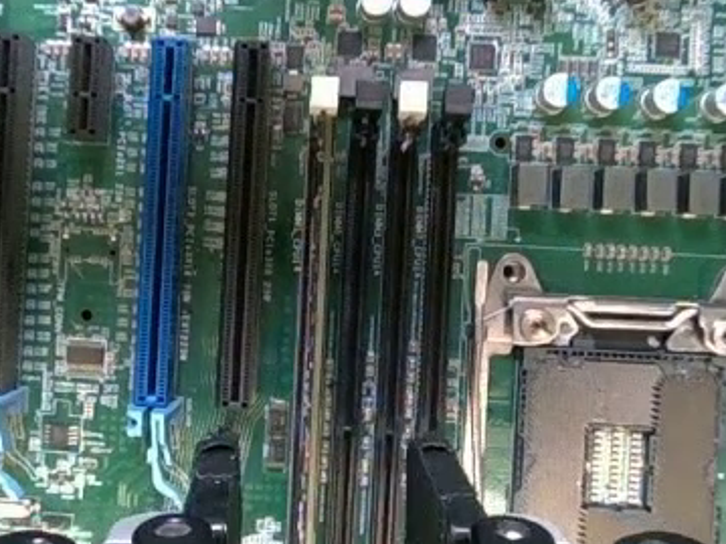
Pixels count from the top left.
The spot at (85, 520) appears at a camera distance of 19.9 cm.
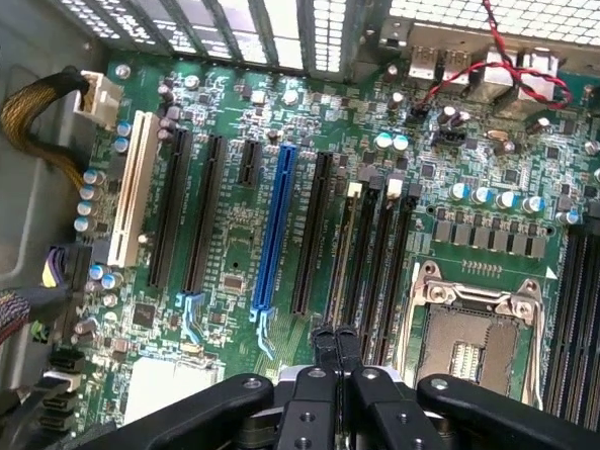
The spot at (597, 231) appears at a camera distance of 19.7 cm.
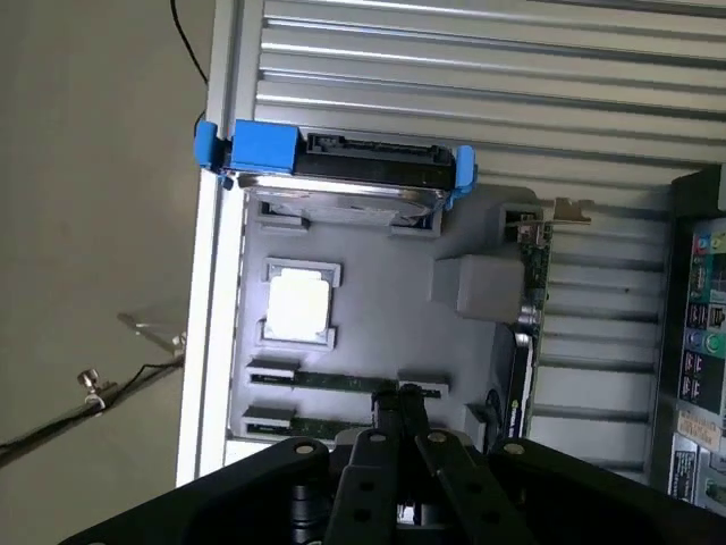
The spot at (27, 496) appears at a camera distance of 119.9 cm.
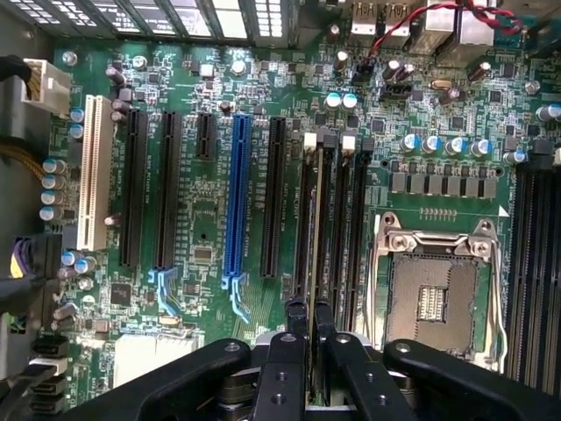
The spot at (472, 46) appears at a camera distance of 17.1 cm.
